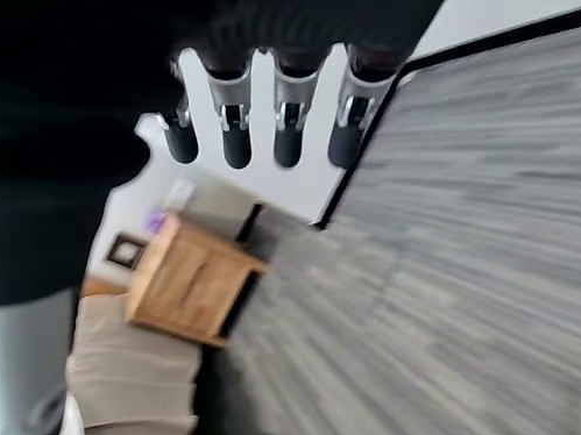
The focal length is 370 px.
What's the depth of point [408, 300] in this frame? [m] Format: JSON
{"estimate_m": 0.86}
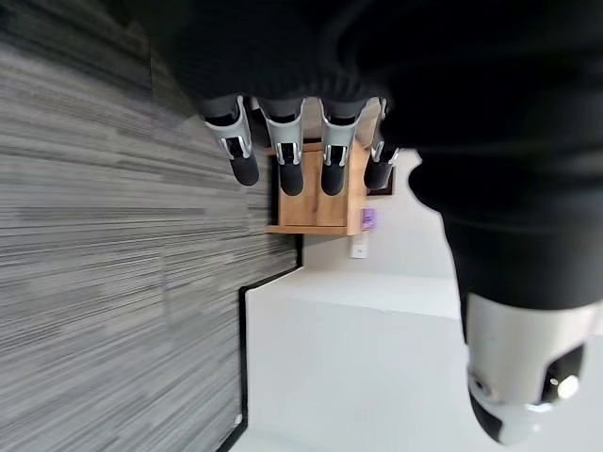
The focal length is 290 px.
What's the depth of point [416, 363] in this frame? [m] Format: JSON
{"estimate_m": 0.97}
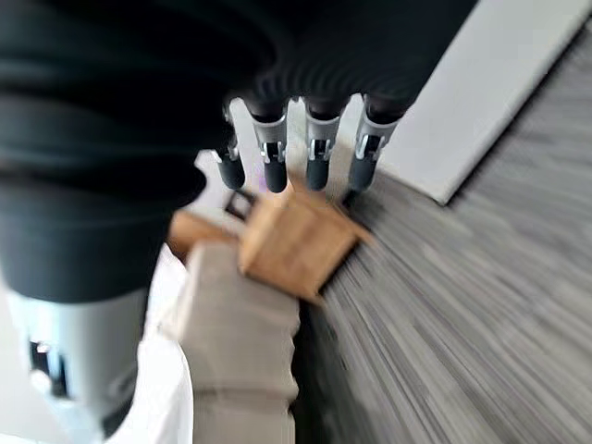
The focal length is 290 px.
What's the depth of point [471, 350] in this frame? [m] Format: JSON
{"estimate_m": 0.63}
